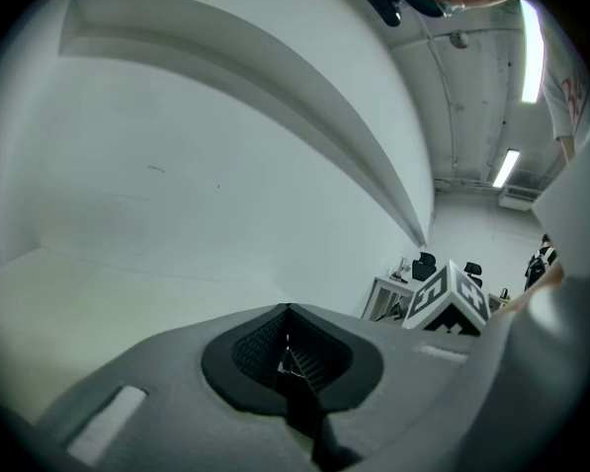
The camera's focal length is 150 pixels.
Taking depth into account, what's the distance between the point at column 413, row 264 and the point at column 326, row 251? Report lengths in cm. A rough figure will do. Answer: 216 centimeters
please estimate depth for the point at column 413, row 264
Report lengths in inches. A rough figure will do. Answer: 78 inches
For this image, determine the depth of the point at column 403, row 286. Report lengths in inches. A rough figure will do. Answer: 44 inches
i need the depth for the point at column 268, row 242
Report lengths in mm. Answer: 524 millimeters
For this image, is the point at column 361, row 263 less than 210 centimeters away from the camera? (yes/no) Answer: yes
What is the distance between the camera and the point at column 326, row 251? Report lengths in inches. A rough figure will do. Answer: 29 inches
